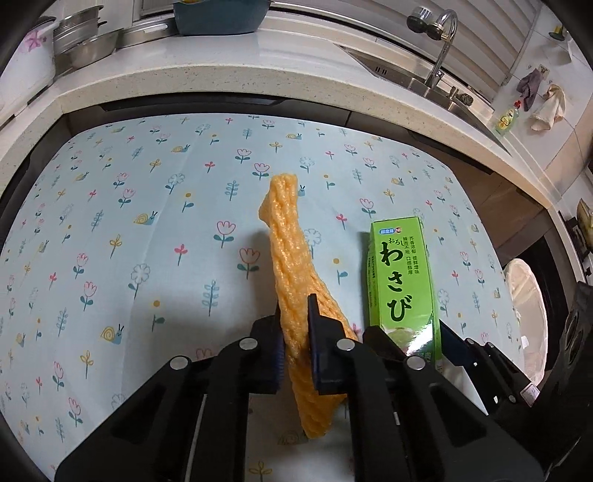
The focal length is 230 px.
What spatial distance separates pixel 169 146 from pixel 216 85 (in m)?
0.11

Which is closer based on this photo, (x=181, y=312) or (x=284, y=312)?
(x=284, y=312)

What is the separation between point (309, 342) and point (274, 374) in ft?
0.08

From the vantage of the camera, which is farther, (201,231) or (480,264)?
(480,264)

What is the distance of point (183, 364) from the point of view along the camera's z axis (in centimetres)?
6.4

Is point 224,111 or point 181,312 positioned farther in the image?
point 224,111

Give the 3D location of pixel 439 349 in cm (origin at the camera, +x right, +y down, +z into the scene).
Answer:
(9.7, 7.5, 12.1)

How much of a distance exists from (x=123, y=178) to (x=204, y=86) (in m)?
0.16

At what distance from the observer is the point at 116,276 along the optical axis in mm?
130

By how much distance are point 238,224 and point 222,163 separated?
78 mm

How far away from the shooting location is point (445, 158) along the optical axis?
0.36 m

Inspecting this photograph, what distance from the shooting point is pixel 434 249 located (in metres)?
0.21

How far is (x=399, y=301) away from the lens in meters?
0.14

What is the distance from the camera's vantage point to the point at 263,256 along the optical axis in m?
0.17

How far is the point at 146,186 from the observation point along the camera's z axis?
7.00 inches

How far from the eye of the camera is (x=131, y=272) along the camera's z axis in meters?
0.14

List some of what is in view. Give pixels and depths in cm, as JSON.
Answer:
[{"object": "table", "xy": [111, 222], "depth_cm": 15.1}]

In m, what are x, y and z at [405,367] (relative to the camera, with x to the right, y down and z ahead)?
(0.037, 0.044, 0.064)
